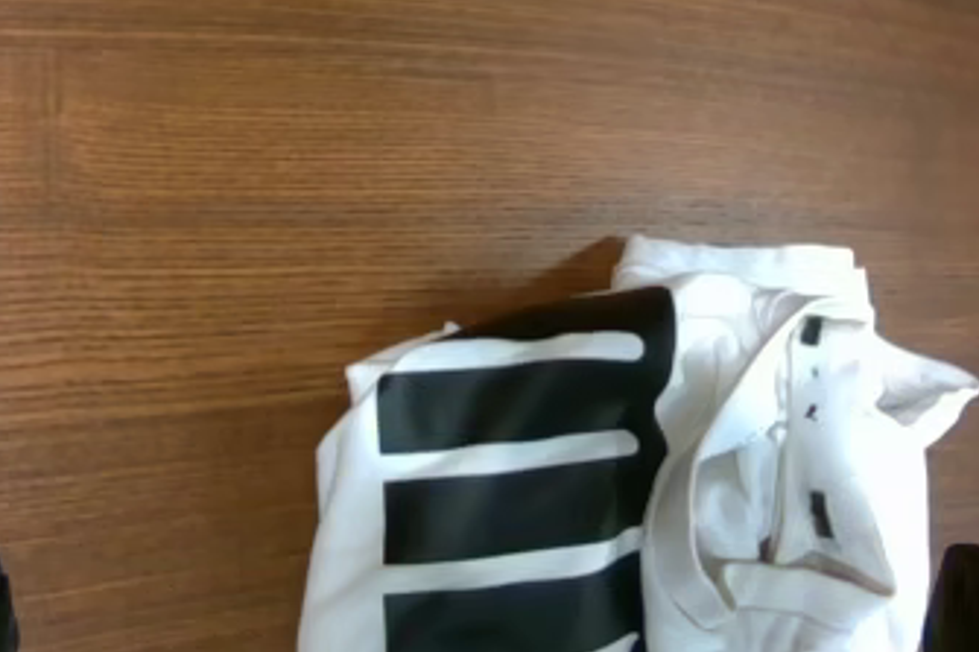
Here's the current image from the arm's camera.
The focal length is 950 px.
what's the side-to-side gap from the fingers to the white fabric at (805,410)
9.4 cm right, approximately.
Would the hand remain short of the white fabric at (805,410) following a 40 cm forward move along its axis? (Y/N)
N
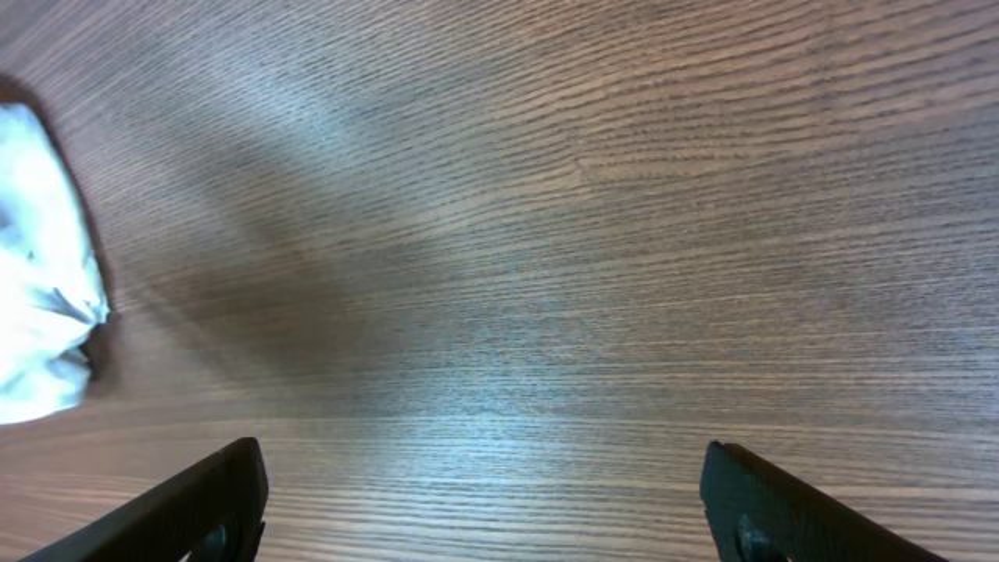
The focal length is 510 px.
what's the side-to-side gap from the fingers to the white fabric at (53,303)
28.9 cm left, approximately.
Would the hand remain short of the white fabric at (53,303) following a 40 cm forward move along its axis? (Y/N)
N
